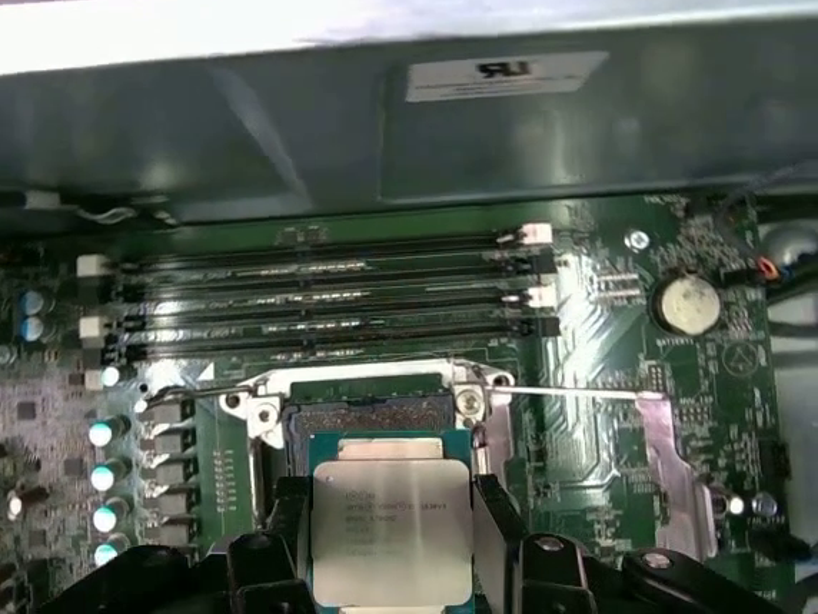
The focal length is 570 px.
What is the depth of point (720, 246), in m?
0.20
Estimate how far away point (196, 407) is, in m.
0.20
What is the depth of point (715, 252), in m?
0.20
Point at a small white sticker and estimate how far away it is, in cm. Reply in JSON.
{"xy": [552, 73], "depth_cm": 9.1}
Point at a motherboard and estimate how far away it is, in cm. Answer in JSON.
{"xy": [117, 391], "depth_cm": 20.1}
